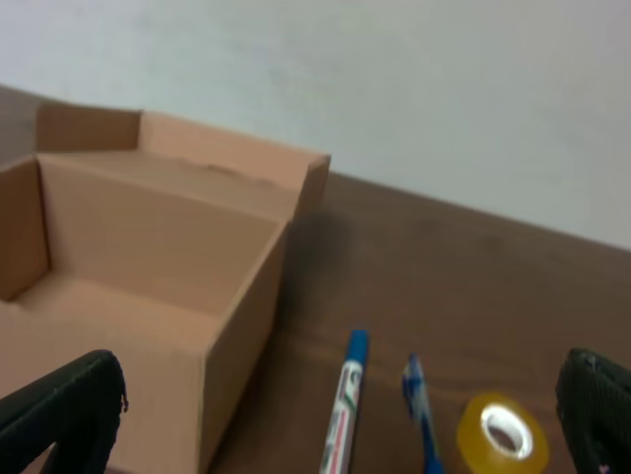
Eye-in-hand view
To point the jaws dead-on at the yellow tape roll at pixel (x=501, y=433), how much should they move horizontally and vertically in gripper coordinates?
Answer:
Right: 0.108 meters / down: 0.178 meters.
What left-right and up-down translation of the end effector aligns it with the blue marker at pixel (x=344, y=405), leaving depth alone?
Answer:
Right: 0.004 meters / down: 0.152 meters.
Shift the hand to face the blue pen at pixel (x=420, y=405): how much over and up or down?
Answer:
Right: 0.055 meters / down: 0.165 meters.
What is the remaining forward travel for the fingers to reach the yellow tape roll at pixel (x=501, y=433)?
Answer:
0.140 meters.
